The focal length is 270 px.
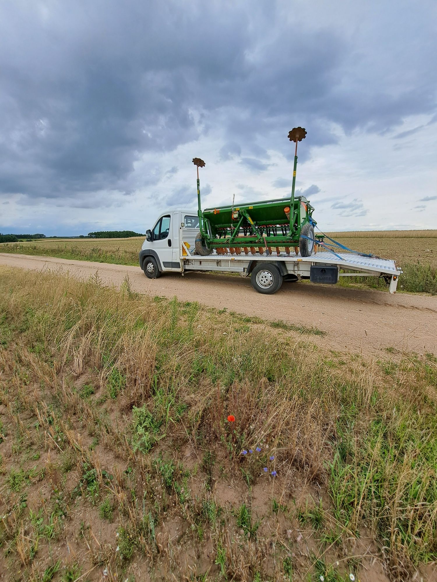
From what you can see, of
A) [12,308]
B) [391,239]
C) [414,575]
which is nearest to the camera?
[414,575]

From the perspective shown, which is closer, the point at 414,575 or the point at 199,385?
the point at 414,575

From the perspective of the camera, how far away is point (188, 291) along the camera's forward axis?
8.38 metres

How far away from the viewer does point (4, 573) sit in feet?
4.89

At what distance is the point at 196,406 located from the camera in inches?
96.5

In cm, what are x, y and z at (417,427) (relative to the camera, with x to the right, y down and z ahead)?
(158, 109, 217)

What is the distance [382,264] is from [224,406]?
6.34 metres

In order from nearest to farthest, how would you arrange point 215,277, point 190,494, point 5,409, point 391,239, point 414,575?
point 414,575
point 190,494
point 5,409
point 215,277
point 391,239

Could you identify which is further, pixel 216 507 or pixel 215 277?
pixel 215 277

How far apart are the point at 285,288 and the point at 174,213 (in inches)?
187

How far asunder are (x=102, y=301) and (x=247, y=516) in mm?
4335

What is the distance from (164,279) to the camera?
10.6m

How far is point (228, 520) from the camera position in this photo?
1.71 meters

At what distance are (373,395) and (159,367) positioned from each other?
226cm

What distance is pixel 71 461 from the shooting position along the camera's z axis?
212 cm

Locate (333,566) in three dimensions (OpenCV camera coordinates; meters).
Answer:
(0.60, 1.45, 1.43)

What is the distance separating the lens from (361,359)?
3.58m

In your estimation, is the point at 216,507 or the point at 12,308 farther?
the point at 12,308

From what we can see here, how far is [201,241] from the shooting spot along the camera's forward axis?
31.6ft

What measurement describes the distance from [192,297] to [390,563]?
641 cm

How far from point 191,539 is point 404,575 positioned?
115cm

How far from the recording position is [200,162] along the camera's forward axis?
9297 mm

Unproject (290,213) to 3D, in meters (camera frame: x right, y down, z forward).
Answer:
(2.00, -2.17, 7.62)
